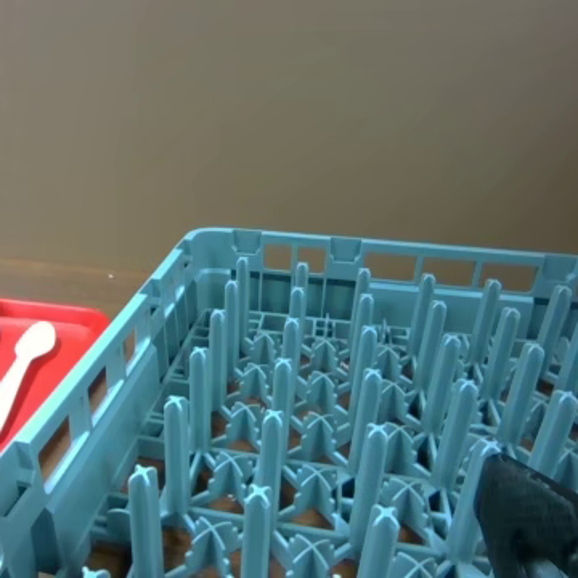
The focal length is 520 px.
Operator: Moving forward 73 cm along where it's aimed, does the hand stay short of the white plastic spoon at (36, 342)?
Robot: no
Operator: How far sideways must you move the gripper to be aligned with the white plastic spoon at (36, 342)? Give it in centimetres.
Robot: left 18.0 cm
